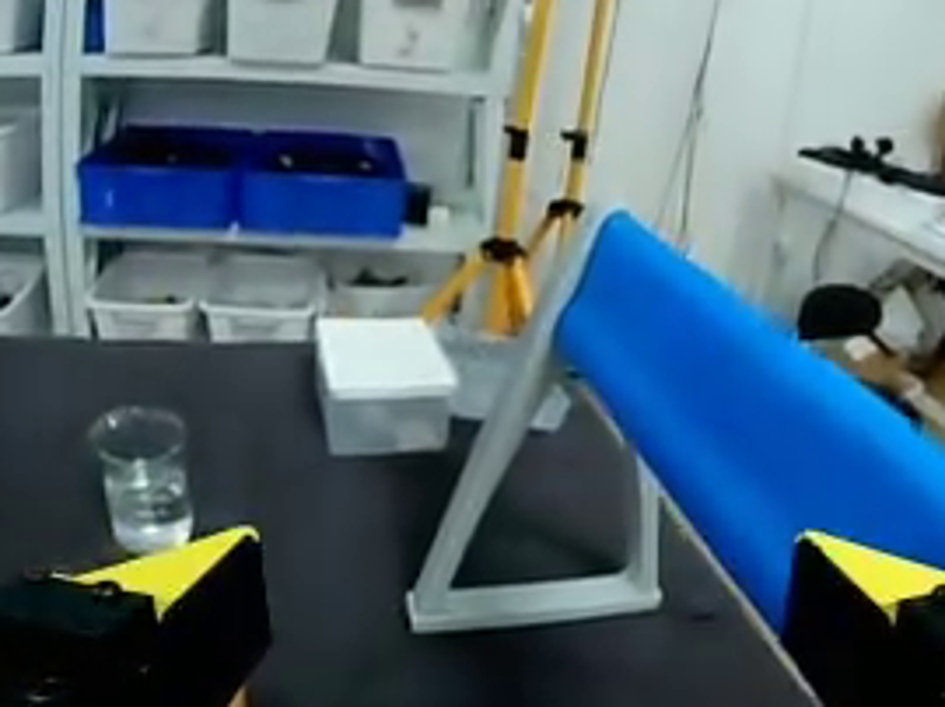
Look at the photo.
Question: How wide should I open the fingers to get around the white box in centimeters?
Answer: The real width of the white box is roughly 10.9 cm.

